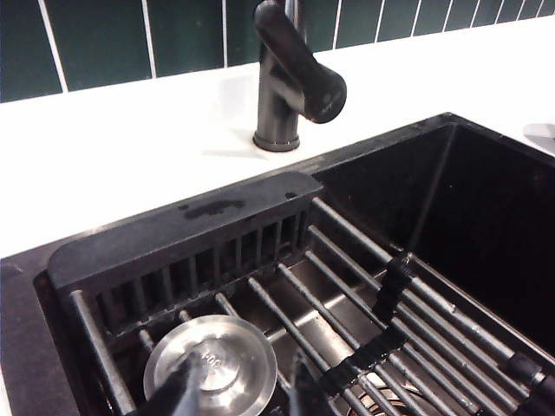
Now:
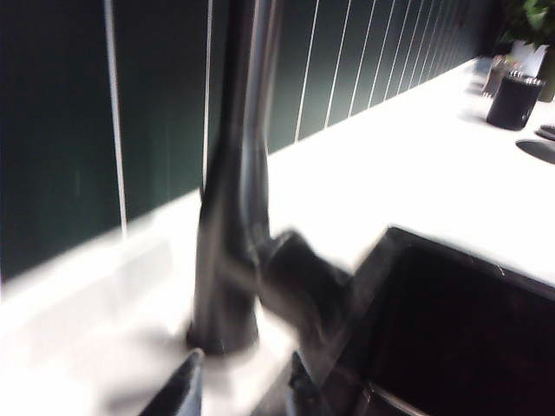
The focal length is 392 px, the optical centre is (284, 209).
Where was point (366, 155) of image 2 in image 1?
[462, 67]
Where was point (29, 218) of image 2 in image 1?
[172, 35]
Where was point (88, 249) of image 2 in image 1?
[204, 69]
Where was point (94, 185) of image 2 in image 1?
[209, 25]
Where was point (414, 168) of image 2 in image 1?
[508, 81]
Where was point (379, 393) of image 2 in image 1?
[415, 260]
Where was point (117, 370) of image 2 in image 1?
[211, 143]
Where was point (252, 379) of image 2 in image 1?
[286, 161]
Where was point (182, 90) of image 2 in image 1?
out of view
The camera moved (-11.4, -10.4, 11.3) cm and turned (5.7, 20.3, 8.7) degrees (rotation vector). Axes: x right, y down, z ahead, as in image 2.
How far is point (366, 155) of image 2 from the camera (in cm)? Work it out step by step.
In image 1: (462, 67)
Lens distortion: small
Corrected for the turn = (462, 67) rotated by (-5.7, -20.3, -8.7) degrees = (292, 107)
Disparity in x = 292 - 366 = -74 px
Pixels from centre = 292 - 284 = 8 px
Depth = (focal length * move right - pixels from centre * move ahead) / disparity = (392 * (-11.4) - 8 * 11.3) / (-74) = (-4468.8 - 90.4) / (-74) = -4559.2 / (-74) = 61.6 cm
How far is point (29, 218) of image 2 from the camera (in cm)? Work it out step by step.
In image 1: (172, 35)
Lens distortion: small
Corrected for the turn = (172, 35) rotated by (-5.7, -20.3, -8.7) degrees = (-23, 84)
Disparity in y = 84 - 218 = -134 px
Pixels from centre = 84 - 209 = -125 px
Depth = (focal length * move down - pixels from centre * move ahead) / disparity = (392 * (-10.4) - (-125) * 11.3) / (-134) = (-4076.8 - (-1412.5)) / (-134) = -2664.3 / (-134) = 19.9 cm
